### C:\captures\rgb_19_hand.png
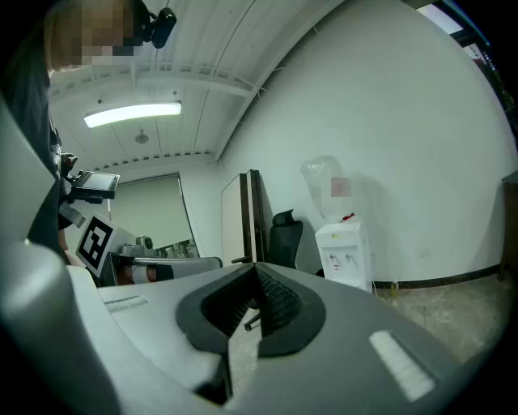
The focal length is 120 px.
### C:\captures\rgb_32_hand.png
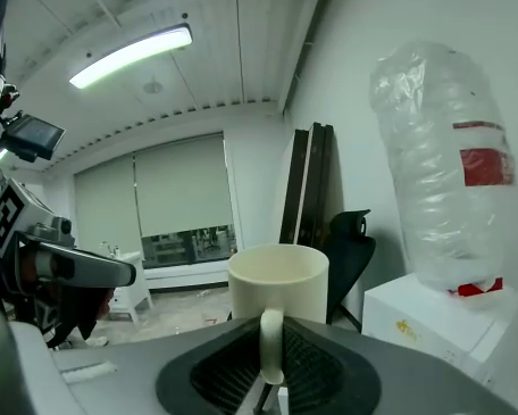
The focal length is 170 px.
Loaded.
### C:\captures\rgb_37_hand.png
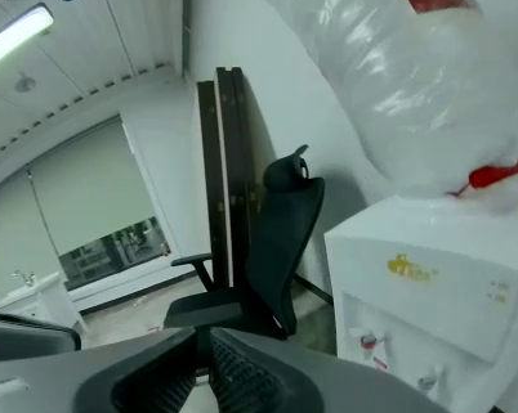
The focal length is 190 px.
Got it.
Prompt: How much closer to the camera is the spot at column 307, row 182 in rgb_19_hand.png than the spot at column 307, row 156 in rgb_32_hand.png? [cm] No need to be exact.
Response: 46 centimetres

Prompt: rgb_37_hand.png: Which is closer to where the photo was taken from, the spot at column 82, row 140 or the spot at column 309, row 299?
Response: the spot at column 309, row 299

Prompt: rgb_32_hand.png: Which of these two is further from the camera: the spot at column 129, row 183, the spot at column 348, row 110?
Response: the spot at column 129, row 183

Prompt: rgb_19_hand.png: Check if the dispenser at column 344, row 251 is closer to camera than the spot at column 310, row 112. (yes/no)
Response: yes

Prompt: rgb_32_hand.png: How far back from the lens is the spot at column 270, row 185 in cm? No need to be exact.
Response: 245 centimetres

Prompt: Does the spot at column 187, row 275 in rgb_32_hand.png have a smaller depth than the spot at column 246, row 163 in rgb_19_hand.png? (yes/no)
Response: no

